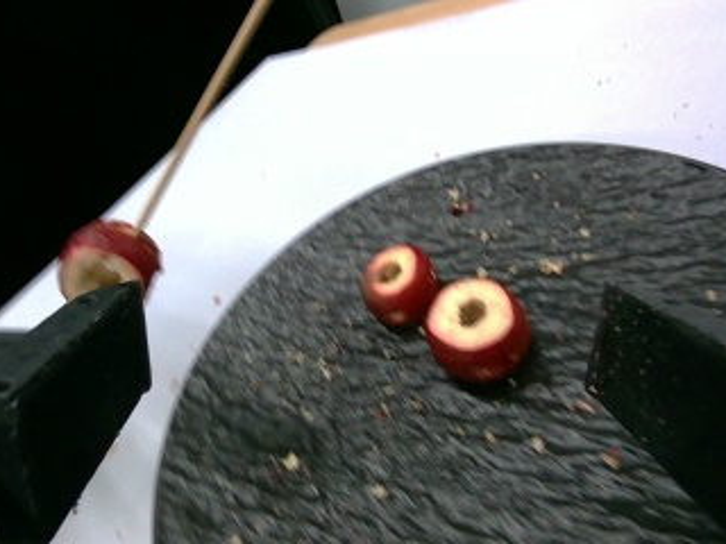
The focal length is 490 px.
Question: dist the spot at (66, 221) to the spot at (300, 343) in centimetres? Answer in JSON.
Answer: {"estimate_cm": 116}

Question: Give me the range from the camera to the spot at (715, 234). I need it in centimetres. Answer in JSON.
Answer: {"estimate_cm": 15}

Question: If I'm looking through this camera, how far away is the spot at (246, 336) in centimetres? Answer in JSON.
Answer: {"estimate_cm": 21}

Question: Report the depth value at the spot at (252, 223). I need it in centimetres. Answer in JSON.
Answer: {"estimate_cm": 32}

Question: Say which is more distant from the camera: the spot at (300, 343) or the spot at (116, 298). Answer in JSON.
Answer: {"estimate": "spot at (300, 343)"}

